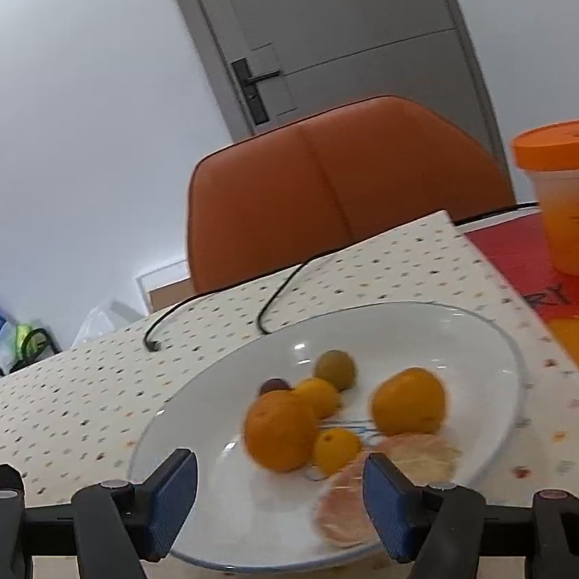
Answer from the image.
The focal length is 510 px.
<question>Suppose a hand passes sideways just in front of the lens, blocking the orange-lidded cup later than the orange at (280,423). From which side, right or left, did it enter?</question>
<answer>left</answer>
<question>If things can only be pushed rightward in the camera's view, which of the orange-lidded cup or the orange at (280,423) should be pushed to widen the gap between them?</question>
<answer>the orange-lidded cup</answer>
